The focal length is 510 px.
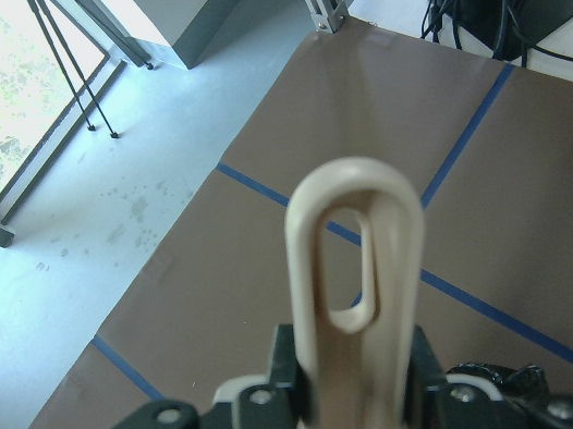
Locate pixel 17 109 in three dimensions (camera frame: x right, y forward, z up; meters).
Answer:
(-0.947, 1.856, 0.371)

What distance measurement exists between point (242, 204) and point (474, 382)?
46.1 cm

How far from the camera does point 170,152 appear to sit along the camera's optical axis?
174.1cm

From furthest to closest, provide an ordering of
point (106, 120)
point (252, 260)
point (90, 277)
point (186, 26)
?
point (106, 120)
point (186, 26)
point (90, 277)
point (252, 260)

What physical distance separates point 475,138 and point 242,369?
0.317 meters

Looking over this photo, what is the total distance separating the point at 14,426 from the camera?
1.550m

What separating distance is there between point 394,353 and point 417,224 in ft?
0.128

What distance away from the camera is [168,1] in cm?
167.8

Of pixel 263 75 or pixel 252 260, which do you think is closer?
pixel 252 260

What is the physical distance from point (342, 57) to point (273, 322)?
12.42 inches

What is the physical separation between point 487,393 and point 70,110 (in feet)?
6.915

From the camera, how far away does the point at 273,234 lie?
0.532 m

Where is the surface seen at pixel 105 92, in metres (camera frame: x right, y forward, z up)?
(-0.694, 2.003, 0.470)

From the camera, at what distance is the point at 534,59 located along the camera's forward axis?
576 mm

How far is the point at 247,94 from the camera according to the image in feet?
5.605

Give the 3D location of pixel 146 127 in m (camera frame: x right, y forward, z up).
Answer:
(-0.493, 1.836, 0.306)

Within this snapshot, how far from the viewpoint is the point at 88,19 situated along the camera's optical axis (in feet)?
5.944

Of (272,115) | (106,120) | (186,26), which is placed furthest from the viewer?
(106,120)

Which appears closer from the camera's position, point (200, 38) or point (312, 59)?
point (312, 59)

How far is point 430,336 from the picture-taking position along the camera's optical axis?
43.0 centimetres

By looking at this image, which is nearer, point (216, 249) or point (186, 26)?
point (216, 249)

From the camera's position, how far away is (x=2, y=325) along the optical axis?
1737 millimetres

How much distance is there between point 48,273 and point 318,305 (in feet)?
5.958
